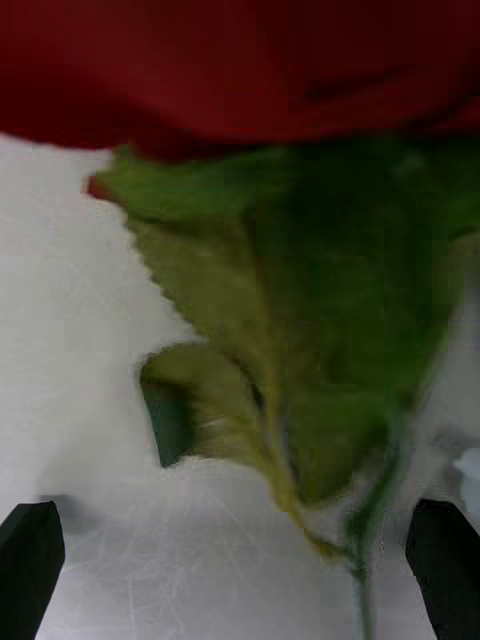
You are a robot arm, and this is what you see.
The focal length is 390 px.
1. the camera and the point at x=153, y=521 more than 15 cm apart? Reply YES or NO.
NO.
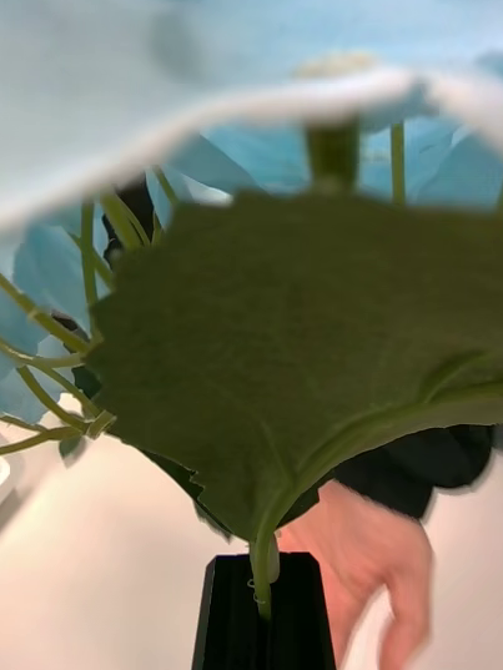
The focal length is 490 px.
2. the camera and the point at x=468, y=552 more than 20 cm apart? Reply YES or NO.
YES.
